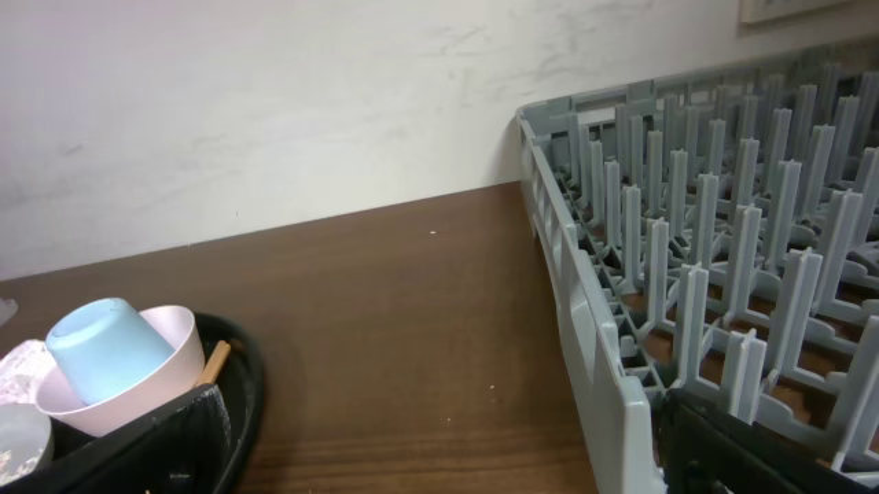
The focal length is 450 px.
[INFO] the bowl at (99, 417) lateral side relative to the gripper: Left.
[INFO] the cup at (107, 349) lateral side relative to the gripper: Left.
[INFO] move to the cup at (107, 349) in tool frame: 0.244 m to the left, 0.134 m down and 0.191 m forward.
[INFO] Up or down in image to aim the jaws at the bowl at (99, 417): Down.
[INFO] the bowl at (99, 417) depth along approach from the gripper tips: 0.163 m.
